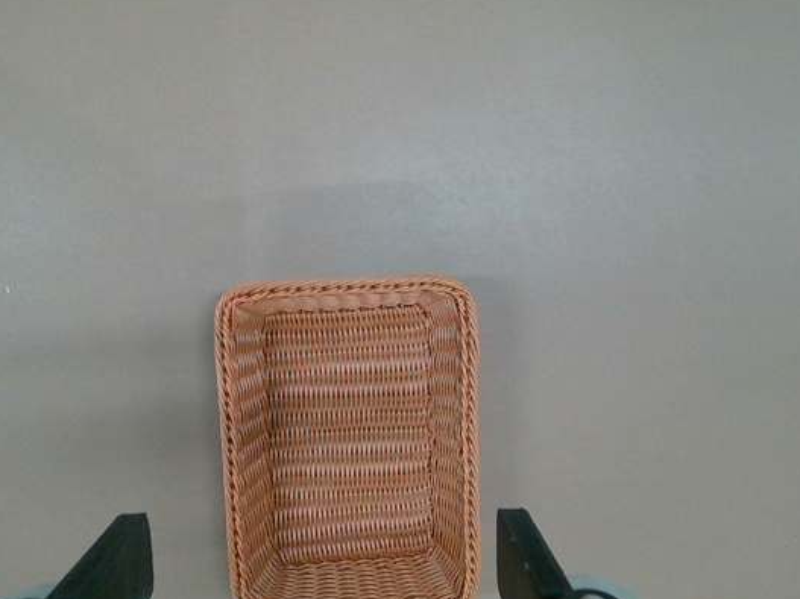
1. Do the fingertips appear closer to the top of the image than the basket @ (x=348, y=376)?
no
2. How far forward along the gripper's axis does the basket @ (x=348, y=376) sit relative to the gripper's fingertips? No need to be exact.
roughly 0.43 meters
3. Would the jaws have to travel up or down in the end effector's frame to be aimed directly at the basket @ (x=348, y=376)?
down
